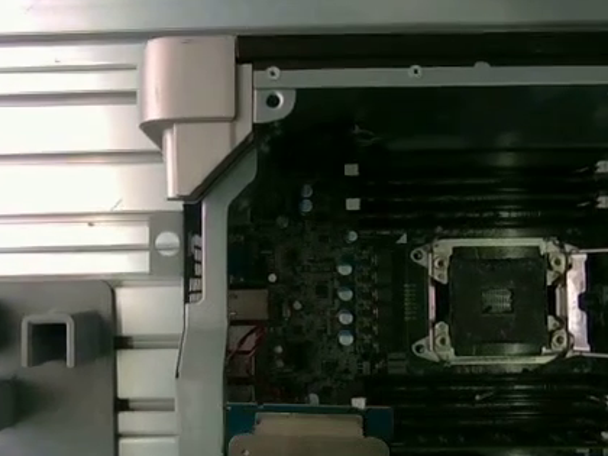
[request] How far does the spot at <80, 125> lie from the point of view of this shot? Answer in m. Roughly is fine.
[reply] 0.37 m
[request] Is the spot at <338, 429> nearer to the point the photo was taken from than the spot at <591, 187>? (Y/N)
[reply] Y
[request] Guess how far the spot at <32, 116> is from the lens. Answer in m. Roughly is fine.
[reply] 0.37 m
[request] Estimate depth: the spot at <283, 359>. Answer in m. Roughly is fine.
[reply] 0.34 m
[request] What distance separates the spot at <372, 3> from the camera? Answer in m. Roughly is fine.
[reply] 0.39 m
